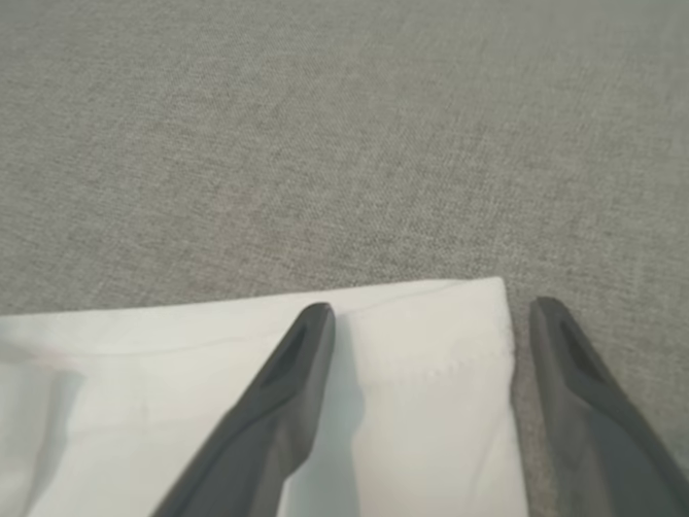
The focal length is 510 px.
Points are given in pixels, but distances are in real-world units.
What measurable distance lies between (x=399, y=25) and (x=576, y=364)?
0.131 meters

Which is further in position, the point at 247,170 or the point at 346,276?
the point at 247,170

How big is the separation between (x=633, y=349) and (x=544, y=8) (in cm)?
11.2

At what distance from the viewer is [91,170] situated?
0.584ft

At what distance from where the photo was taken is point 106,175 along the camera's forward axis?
17.3cm

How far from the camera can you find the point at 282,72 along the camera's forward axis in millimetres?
172

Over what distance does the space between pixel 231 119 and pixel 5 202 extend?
8.5 centimetres

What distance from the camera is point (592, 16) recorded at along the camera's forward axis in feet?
0.466

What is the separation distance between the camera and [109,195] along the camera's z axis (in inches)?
6.59

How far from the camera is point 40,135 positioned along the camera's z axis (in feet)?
0.661

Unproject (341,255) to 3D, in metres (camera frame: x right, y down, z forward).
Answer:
(-0.001, -0.001, 0.125)

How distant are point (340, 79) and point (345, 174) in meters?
0.040

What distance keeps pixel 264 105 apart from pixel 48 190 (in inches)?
3.05

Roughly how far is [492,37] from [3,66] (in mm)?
211

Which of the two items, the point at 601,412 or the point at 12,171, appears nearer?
the point at 601,412

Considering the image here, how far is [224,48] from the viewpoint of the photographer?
0.620ft

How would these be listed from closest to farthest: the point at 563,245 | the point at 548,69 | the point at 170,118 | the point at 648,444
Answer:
the point at 648,444 → the point at 563,245 → the point at 548,69 → the point at 170,118

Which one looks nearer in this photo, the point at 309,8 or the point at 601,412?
the point at 601,412

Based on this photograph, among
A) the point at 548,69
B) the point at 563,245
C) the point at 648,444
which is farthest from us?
the point at 548,69

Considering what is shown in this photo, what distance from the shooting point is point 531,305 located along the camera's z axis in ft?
0.319

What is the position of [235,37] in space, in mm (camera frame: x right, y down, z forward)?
(-39, -80, 192)

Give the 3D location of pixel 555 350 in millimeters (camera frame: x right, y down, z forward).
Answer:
(36, 16, 82)

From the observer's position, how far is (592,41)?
137mm
